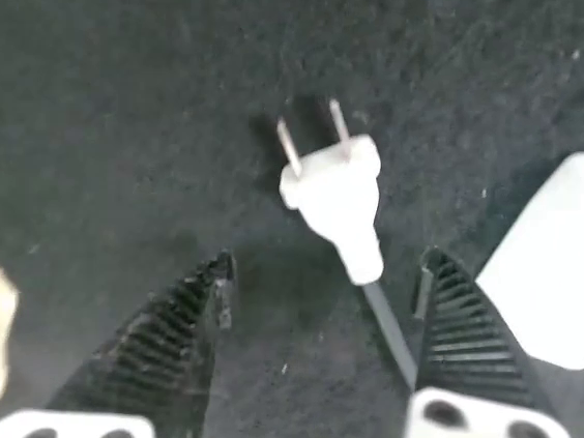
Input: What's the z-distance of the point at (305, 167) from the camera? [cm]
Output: 12.0 centimeters.
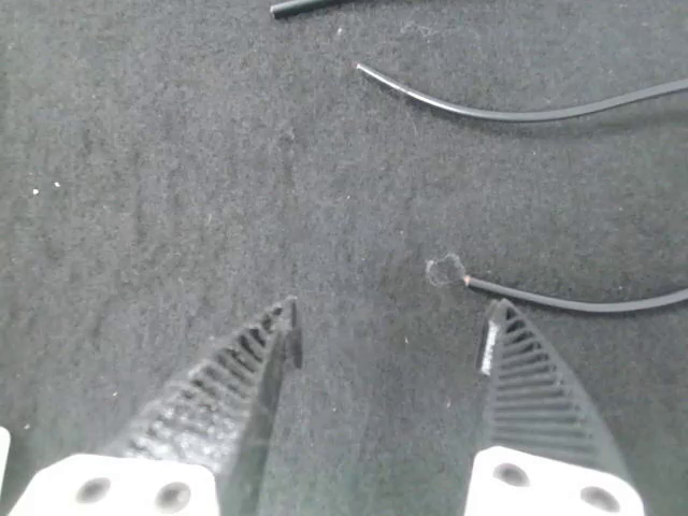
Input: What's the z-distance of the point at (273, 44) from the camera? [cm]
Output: 16.7 centimeters.
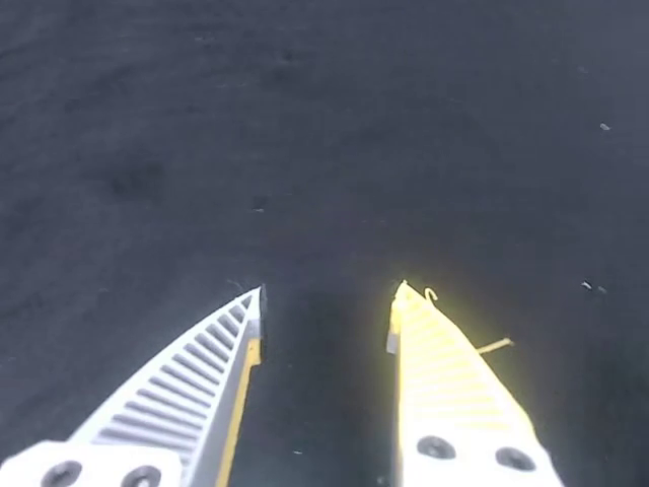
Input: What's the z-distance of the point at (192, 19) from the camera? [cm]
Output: 18.7 centimeters.
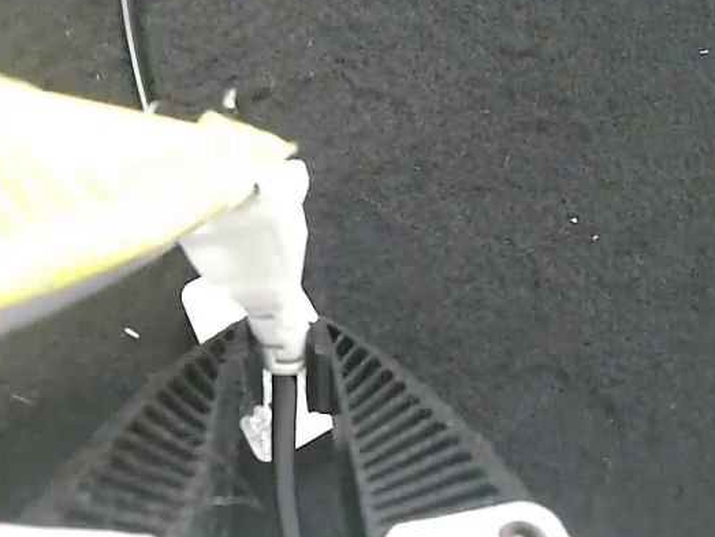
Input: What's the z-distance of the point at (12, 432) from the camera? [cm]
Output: 15.3 centimeters.
